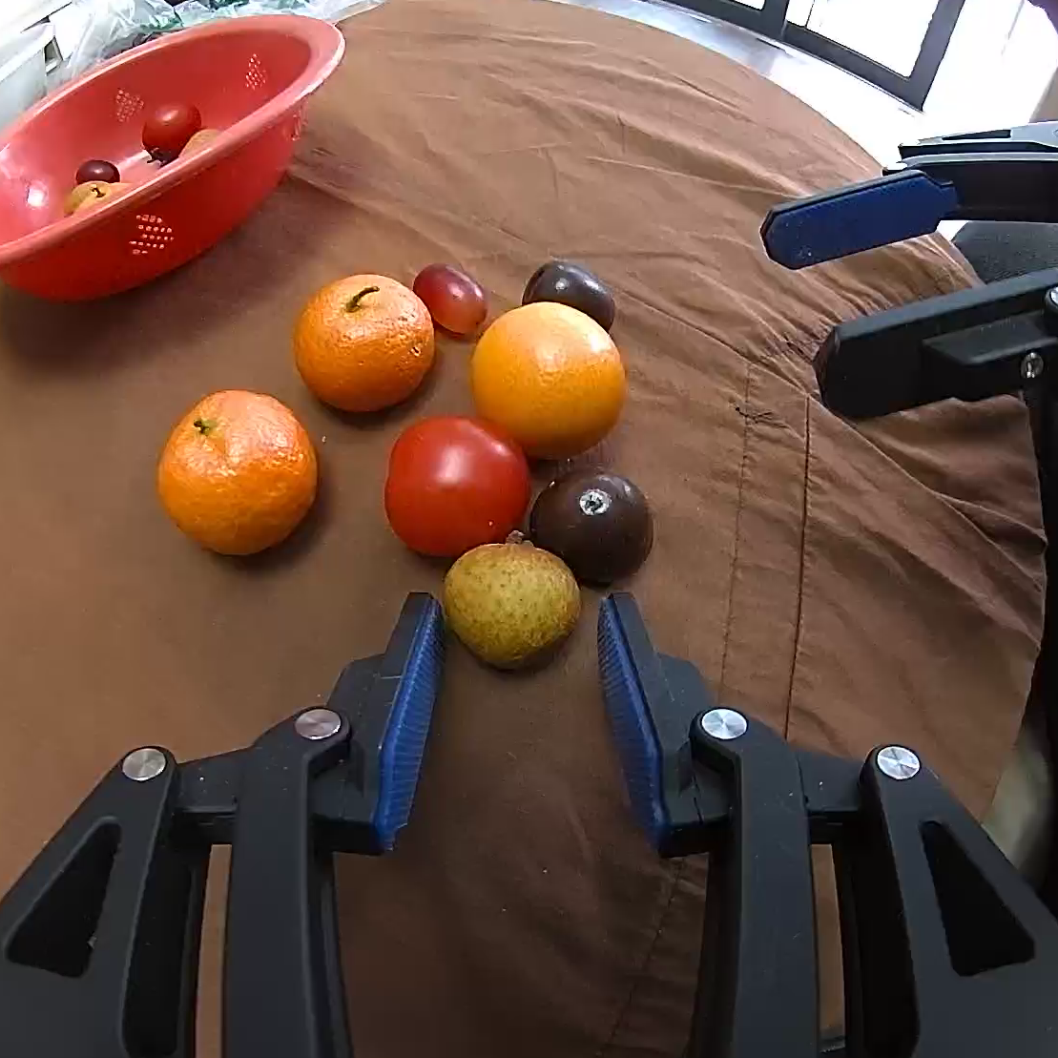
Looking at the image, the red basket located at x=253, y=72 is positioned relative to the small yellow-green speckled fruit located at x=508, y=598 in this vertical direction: up.
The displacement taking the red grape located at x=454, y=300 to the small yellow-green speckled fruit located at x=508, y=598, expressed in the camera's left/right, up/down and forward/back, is 17 mm right, 76 mm down and 54 mm back.
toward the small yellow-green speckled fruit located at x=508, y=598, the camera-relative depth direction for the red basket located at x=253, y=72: closer
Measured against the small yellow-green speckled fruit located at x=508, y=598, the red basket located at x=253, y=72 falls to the left in the image.
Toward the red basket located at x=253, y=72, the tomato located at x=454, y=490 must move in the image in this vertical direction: up.
